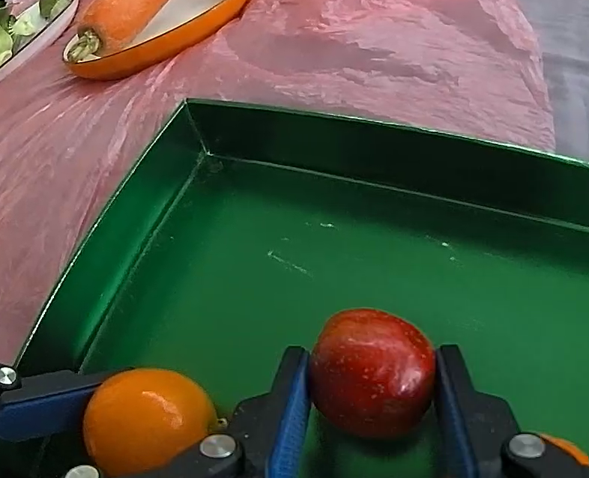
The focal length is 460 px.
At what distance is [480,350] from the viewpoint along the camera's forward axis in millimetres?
134

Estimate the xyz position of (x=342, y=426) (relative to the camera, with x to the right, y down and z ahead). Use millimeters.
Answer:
(11, 47, 109)

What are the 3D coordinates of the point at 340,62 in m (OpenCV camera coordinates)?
(0.022, -0.092, 0.227)

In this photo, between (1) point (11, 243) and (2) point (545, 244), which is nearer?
(2) point (545, 244)

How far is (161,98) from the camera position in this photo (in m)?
0.248

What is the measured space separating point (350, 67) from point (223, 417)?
0.175 meters

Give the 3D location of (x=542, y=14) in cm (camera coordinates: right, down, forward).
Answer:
(15.9, -15.2, 24.8)

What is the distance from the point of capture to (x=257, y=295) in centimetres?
16.4

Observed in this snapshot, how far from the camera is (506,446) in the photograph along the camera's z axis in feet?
0.230

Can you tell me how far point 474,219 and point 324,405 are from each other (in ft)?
0.306

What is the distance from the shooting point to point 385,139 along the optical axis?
16.3cm

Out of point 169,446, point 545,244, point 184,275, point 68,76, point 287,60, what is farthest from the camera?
point 68,76

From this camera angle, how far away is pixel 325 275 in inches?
6.40

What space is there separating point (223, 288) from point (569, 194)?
131 millimetres

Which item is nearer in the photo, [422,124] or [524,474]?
[524,474]

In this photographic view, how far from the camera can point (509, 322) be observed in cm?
13.7

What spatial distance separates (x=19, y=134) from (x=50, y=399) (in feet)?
0.809

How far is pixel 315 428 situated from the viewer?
133 millimetres

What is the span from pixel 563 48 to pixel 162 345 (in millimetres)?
260

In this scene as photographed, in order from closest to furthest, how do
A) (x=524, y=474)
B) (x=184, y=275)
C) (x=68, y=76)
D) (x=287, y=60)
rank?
1. (x=524, y=474)
2. (x=184, y=275)
3. (x=287, y=60)
4. (x=68, y=76)

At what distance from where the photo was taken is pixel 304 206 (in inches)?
7.16

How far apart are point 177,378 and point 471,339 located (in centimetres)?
9.1

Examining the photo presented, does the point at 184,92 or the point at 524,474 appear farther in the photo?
the point at 184,92
